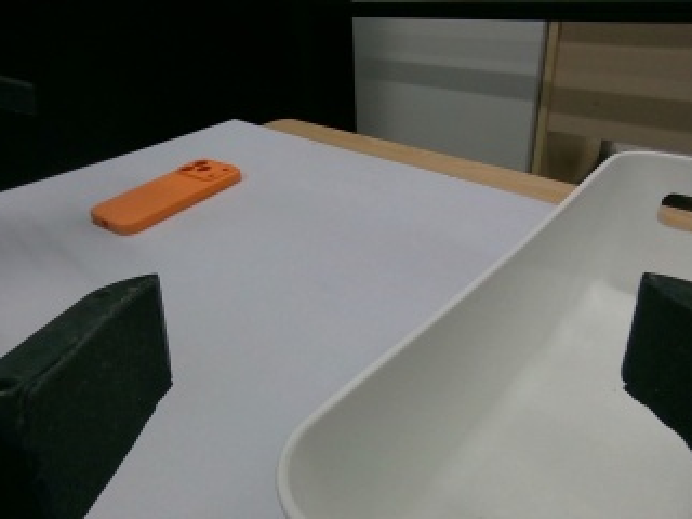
Input: Estimate how far from the lens the spot at (401, 132) is. Answer in centimeters.
Output: 180.0 centimetres.
Input: What distance is the case located at (165, 195) from the camera at, in centimeters?
Output: 48.6 centimetres.
Input: Need the closer of the spot at (22, 158) and the spot at (576, 165) to the camera.
Output: The spot at (22, 158).
Input: Let me know the depth of the spot at (238, 113). Answer in centimeters.
Output: 137.8 centimetres.
Input: From the spot at (401, 132), how far is the case located at (165, 195), in centimeters?
Output: 143.6 centimetres.
